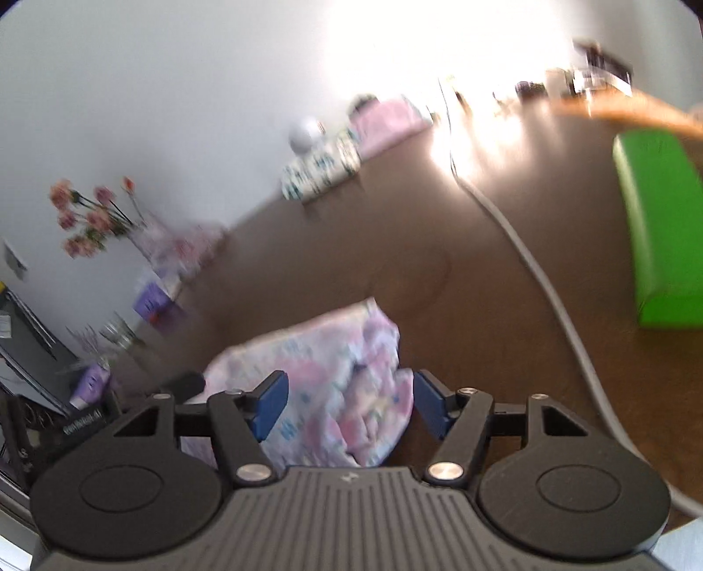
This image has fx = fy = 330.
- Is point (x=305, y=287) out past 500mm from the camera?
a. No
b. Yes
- a
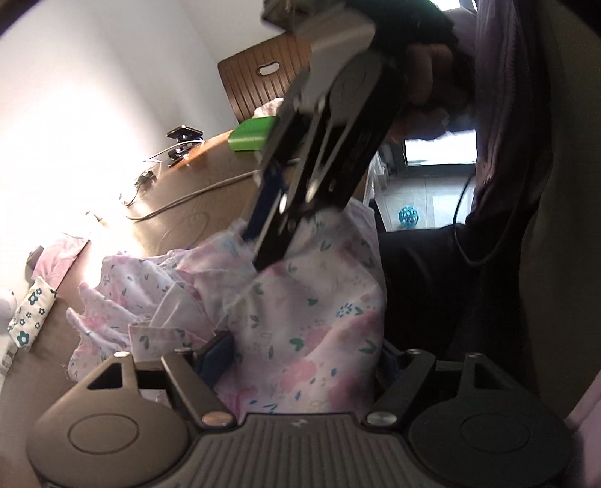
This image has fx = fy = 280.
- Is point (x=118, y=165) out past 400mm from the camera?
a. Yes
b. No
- a
